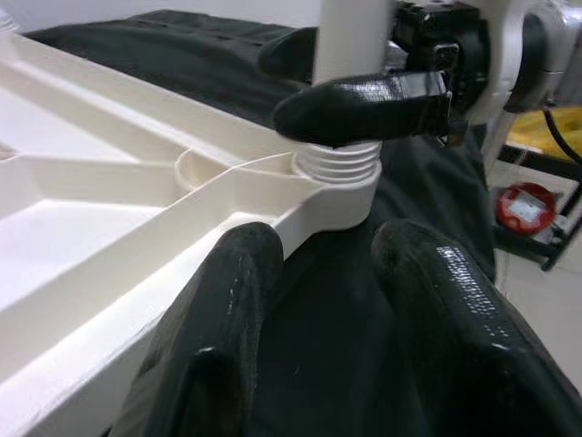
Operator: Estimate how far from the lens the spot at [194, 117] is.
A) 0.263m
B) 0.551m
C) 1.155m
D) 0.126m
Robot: A
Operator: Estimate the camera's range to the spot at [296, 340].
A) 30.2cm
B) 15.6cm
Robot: B
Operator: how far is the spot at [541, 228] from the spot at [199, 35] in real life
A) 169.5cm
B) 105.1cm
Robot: B
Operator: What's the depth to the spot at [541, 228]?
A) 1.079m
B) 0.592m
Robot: A
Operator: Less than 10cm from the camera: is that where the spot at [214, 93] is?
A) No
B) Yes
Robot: A
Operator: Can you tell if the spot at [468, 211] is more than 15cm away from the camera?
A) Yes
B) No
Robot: A
